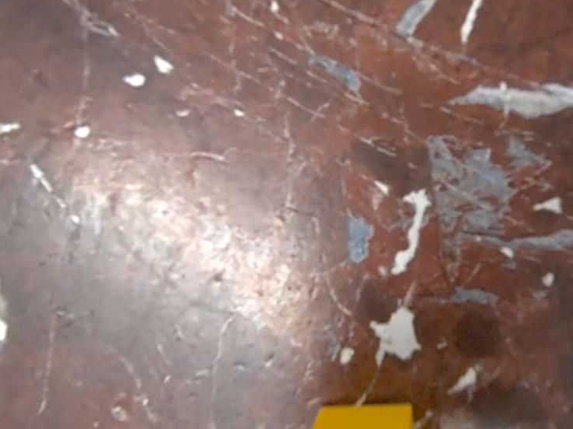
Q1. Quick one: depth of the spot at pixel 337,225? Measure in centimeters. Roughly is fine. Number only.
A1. 10

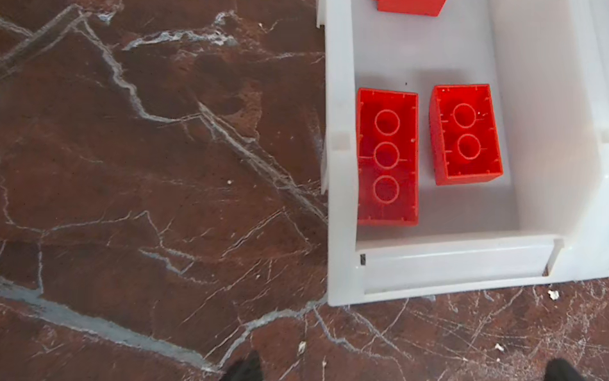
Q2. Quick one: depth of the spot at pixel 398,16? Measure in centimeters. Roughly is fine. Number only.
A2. 25

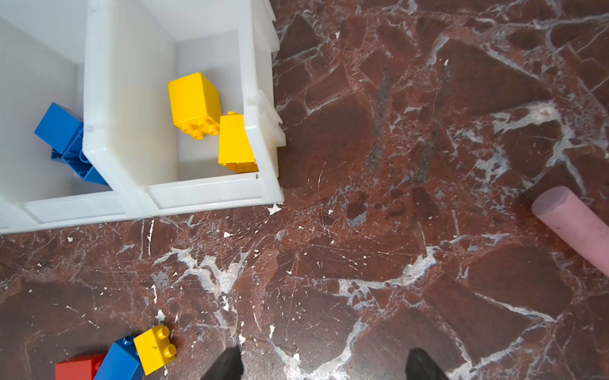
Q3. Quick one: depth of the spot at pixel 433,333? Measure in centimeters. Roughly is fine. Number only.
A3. 21

